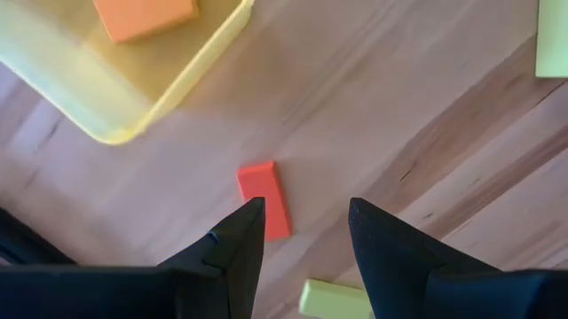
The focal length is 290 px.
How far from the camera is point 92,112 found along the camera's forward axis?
0.185 m

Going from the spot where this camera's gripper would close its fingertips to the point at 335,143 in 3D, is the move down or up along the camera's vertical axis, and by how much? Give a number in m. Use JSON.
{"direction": "up", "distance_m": 0.034}

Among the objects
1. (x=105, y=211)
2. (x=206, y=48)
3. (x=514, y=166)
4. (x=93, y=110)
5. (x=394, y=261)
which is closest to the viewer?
(x=394, y=261)

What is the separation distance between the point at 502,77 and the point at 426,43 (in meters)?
0.062

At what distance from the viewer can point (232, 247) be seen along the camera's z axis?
6.7 centimetres

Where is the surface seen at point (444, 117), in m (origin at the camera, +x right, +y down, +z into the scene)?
(0.118, -0.034, 0.214)

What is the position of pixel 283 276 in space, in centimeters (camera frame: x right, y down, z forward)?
(-0.2, 10.4, 25.9)

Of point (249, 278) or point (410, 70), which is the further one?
point (410, 70)

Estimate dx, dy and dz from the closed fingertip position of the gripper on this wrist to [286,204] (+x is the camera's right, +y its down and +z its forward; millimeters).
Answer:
(-10, 16, 128)

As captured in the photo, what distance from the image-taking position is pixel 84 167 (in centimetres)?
23.4

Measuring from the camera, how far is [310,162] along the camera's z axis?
22.7cm

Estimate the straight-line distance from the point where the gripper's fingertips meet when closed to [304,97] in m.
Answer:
0.123

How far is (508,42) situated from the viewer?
197 mm

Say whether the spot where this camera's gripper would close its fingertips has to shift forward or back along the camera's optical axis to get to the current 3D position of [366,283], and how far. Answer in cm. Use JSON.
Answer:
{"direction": "back", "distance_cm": 1.8}

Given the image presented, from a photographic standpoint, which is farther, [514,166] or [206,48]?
[514,166]

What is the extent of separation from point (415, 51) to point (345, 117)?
6.6 cm

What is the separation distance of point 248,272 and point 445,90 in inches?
7.91

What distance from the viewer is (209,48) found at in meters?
0.149

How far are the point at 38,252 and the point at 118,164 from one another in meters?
0.111

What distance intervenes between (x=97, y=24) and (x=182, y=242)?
0.594 ft

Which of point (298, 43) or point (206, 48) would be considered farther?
point (298, 43)

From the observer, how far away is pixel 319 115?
216mm

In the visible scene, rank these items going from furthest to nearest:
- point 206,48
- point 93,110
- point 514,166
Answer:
point 514,166, point 93,110, point 206,48

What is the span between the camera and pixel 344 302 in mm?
254

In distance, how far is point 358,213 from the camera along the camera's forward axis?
95 mm

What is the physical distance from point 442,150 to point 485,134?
33mm

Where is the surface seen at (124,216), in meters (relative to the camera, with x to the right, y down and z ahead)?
(-0.139, 0.047, 0.246)
